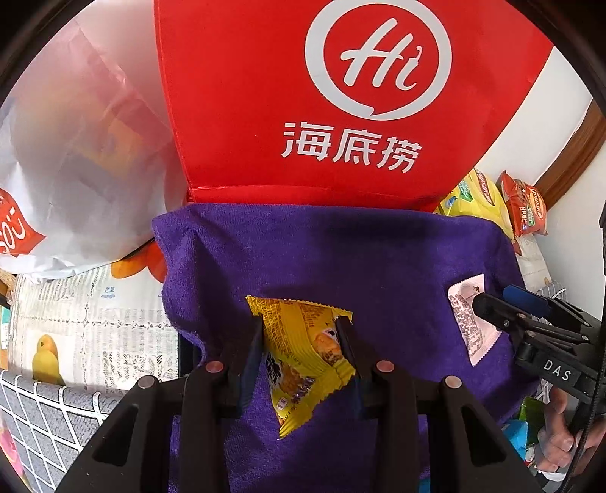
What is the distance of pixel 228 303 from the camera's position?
0.510 feet

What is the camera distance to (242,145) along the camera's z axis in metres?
0.125

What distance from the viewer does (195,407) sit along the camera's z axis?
0.054m

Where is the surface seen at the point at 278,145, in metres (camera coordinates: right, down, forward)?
(-0.012, -0.072, 0.129)

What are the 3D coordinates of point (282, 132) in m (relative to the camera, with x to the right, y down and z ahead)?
(-0.009, -0.077, 0.121)

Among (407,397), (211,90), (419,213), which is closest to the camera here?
(407,397)

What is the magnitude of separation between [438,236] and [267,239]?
166 millimetres

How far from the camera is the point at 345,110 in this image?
4.31 inches

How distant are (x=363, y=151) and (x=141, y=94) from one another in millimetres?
171

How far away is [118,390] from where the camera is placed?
0.372ft

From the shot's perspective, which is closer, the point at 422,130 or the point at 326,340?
the point at 326,340

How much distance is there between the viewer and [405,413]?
2.04 inches

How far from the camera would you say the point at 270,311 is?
117 millimetres

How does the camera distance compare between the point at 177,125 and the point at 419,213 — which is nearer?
the point at 177,125

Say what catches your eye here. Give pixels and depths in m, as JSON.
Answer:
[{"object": "red bag", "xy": [341, 95], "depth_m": 0.100}, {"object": "purple towel", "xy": [341, 258], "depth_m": 0.188}, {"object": "yellow snack packet", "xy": [303, 357], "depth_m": 0.090}]

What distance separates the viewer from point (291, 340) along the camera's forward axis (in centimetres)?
9.7

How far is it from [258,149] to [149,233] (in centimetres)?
11.8
